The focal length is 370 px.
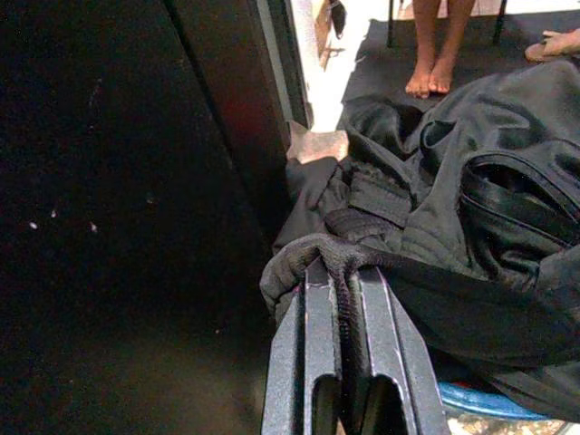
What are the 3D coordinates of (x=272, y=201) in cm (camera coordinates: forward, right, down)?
(35.9, -1.9, -1.7)

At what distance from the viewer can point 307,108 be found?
3.957 feet

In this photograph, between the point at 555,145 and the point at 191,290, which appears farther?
the point at 555,145

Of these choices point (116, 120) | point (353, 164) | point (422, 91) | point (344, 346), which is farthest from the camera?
point (422, 91)

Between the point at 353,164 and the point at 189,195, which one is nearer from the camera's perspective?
the point at 189,195

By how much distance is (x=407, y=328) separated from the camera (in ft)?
0.225

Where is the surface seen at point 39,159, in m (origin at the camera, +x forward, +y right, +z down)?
(0.128, -0.088, -0.021)

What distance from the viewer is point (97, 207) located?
15.5cm

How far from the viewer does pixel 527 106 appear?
313 millimetres

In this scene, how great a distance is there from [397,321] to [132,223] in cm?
14.3

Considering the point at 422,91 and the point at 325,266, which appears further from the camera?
the point at 422,91

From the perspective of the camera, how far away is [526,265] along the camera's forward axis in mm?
265

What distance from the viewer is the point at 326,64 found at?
1.496m

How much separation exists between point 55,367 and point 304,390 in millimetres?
129

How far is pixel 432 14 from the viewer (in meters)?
1.217

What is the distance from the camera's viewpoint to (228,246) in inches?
10.33

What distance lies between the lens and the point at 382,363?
0.061m

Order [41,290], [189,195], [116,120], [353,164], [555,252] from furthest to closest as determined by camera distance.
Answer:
1. [353,164]
2. [555,252]
3. [189,195]
4. [116,120]
5. [41,290]

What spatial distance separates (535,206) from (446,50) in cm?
120.6

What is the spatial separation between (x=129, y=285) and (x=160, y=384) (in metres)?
0.068

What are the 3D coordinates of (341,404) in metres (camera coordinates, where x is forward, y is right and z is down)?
(0.068, 0.009, 0.034)

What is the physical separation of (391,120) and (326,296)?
11.57 inches

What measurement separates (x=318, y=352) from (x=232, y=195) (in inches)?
8.13
